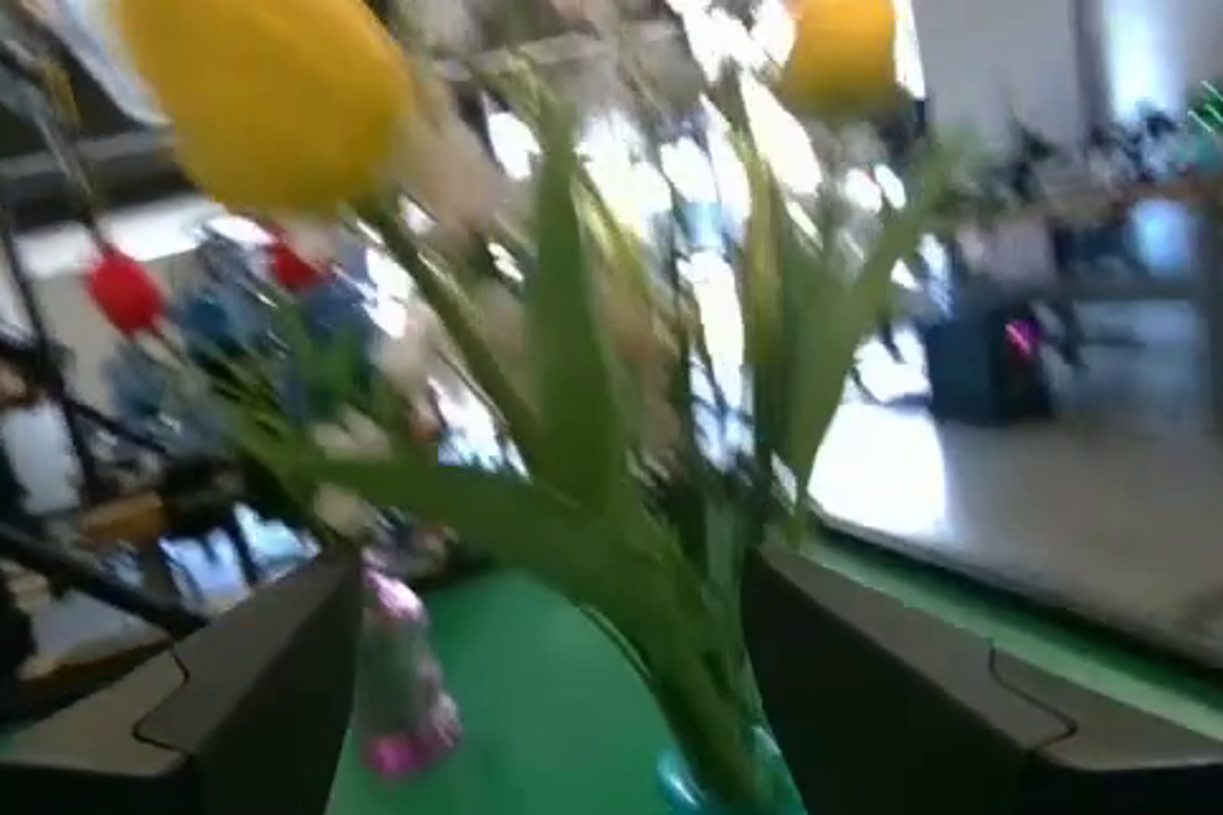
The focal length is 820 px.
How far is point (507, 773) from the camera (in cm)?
45.5
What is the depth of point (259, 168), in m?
0.111
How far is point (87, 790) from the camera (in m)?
0.045
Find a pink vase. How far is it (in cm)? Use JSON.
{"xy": [406, 712], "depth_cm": 49.5}
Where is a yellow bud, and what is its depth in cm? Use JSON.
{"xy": [277, 77], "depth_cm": 10.6}
